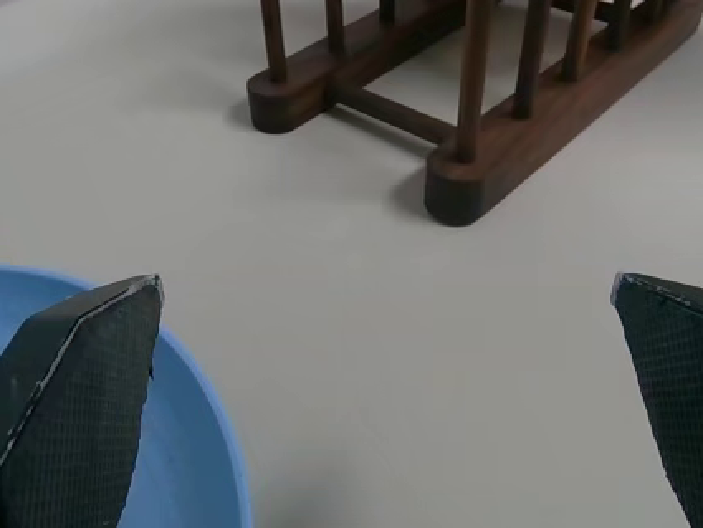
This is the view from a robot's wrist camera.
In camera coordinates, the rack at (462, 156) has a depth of 229 millimeters.
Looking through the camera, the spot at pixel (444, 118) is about 286 millimeters away.
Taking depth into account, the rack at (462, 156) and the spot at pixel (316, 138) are 75 millimeters apart.
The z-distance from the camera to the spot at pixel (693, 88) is 297 millimeters.
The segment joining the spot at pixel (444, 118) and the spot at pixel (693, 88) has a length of 116 millimeters.
